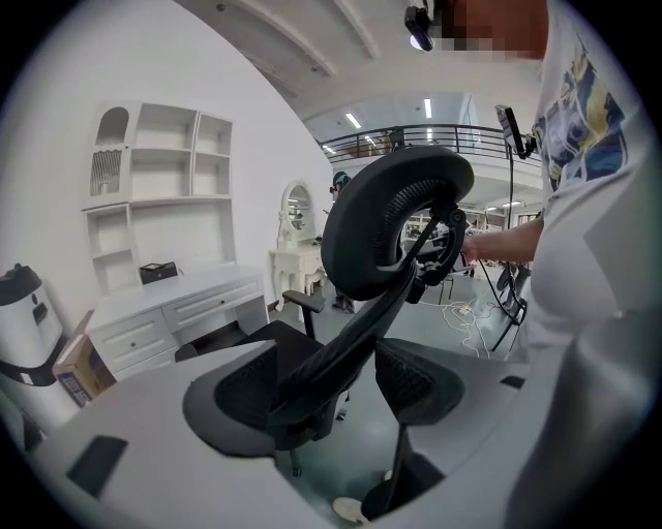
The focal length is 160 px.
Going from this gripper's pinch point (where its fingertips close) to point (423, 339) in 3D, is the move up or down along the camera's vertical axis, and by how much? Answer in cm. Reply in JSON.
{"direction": "down", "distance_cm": 70.8}

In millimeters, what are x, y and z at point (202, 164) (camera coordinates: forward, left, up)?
(896, 976, 773)

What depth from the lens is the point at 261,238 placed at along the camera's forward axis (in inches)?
61.04

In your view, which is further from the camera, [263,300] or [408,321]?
[408,321]

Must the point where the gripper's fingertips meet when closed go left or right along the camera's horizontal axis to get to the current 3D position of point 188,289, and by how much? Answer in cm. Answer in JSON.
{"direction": "left", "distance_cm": 71.1}

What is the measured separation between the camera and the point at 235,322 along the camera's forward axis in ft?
4.547

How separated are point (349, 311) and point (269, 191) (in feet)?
5.430

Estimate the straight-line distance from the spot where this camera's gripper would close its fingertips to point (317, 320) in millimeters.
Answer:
1704

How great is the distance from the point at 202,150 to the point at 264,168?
0.638 m

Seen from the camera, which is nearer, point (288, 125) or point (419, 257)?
point (419, 257)

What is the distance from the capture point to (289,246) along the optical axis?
5.651 feet

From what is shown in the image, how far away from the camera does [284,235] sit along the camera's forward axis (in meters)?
1.751

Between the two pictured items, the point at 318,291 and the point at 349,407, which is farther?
the point at 318,291

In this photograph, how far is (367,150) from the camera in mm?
3838

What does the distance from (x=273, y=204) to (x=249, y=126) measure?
0.850 metres

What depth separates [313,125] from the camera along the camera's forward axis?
4939 millimetres

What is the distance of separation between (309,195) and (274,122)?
3.312 ft

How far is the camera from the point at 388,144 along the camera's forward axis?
3.558 metres

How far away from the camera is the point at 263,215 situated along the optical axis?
1524 mm

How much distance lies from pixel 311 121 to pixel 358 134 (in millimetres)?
2467

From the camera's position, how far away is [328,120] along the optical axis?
4635 millimetres

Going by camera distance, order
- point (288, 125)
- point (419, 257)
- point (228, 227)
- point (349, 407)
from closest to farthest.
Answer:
1. point (419, 257)
2. point (349, 407)
3. point (228, 227)
4. point (288, 125)

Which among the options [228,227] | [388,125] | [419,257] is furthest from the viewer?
[388,125]

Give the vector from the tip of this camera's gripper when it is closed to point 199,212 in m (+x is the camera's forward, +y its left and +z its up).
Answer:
(0.885, 1.023, 0.461)

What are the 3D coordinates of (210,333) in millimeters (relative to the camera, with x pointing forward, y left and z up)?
(1171, 1080, -644)

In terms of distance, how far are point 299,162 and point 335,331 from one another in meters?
2.089

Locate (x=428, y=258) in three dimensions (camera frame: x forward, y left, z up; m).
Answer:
(0.402, -0.290, 0.014)
